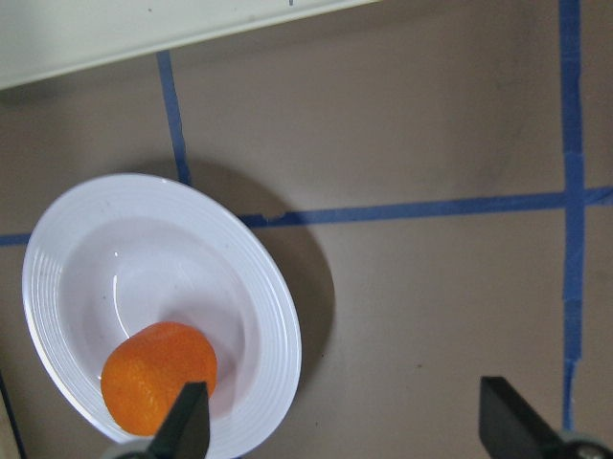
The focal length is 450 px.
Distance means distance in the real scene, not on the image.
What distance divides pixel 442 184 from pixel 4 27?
32.9 cm

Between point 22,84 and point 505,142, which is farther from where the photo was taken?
point 22,84

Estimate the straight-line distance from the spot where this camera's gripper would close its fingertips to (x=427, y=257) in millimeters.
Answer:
145

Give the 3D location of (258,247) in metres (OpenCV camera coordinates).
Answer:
(-0.032, 0.011, 0.279)

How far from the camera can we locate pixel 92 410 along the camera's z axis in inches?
14.03

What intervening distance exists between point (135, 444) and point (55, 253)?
0.160 metres

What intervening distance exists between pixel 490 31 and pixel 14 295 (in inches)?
16.70

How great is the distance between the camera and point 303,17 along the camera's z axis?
10.50 inches

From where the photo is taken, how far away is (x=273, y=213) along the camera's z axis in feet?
1.001

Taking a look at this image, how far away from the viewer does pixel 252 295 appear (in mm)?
297

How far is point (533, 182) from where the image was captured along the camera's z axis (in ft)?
0.842

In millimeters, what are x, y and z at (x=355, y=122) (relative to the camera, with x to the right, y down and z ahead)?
(29, -66, 275)

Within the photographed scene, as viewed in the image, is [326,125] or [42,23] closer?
[326,125]

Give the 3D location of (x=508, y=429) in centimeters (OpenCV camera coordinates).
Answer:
(5.6, 5.6, 12.4)

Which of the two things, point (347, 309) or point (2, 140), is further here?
point (2, 140)

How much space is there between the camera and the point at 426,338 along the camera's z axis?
0.298m

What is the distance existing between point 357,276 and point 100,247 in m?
0.189

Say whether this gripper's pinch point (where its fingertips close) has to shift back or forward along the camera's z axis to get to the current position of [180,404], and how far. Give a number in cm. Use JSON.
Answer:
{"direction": "back", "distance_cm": 3.1}

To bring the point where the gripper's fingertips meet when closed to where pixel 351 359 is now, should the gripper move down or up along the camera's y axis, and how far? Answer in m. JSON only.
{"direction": "down", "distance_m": 0.035}

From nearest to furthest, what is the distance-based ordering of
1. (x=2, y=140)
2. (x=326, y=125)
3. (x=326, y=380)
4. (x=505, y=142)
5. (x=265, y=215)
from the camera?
1. (x=505, y=142)
2. (x=326, y=125)
3. (x=265, y=215)
4. (x=326, y=380)
5. (x=2, y=140)

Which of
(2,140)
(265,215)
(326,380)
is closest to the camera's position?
(265,215)

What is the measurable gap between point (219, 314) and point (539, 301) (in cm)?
21.6

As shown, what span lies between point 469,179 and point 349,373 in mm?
160

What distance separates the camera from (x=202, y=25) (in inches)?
11.17

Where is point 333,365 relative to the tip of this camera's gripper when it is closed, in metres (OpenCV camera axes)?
(0.007, 0.041, 0.163)

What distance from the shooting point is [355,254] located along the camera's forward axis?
0.973ft

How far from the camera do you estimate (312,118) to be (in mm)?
281
